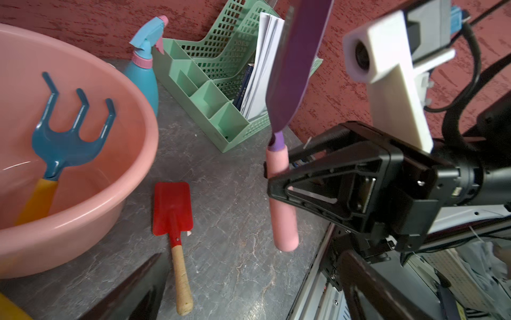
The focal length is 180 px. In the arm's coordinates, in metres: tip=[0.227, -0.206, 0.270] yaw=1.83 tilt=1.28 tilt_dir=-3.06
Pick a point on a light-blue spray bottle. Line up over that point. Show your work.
Light-blue spray bottle: pixel (139, 71)
Spot straight below the gripper: (160, 312)
Gap right in the image: about -0.159 m
Gap up in the image: about 0.295 m
Image right, in the arm's axes = (cos(yaw), sin(yaw)) = (cos(1.83), sin(1.83)) = (-0.256, 0.967)
Image up, in the arm's axes = (-sin(yaw), cos(yaw)) = (-0.967, -0.256)
Move = gap right * image right + gap up * image up = -0.159 * (-0.256, 0.967) + 0.295 * (-0.967, -0.256) = (-0.245, -0.229) m
New position = tip + move = (0.227, -0.206) + (-0.245, -0.229) = (-0.018, -0.435) m
Length of the move = sqrt((-0.245)^2 + (-0.229)^2) = 0.335 m
Already lined up (within 0.02 m)? 0.335 >= 0.02, so no
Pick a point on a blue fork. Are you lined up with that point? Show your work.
Blue fork: pixel (61, 148)
Spot straight below the gripper: (160, 312)
Gap right in the image: about -0.177 m
Gap up in the image: about 0.131 m
Image right, in the arm's axes = (cos(yaw), sin(yaw)) = (cos(1.83), sin(1.83)) = (-0.256, 0.967)
Image up, in the arm's axes = (-sin(yaw), cos(yaw)) = (-0.967, -0.256)
Move = gap right * image right + gap up * image up = -0.177 * (-0.256, 0.967) + 0.131 * (-0.967, -0.256) = (-0.081, -0.205) m
New position = tip + move = (0.227, -0.206) + (-0.081, -0.205) = (0.146, -0.411) m
Length of the move = sqrt((-0.081)^2 + (-0.205)^2) = 0.220 m
Lined up (within 0.02 m)? 0.220 >= 0.02, so no
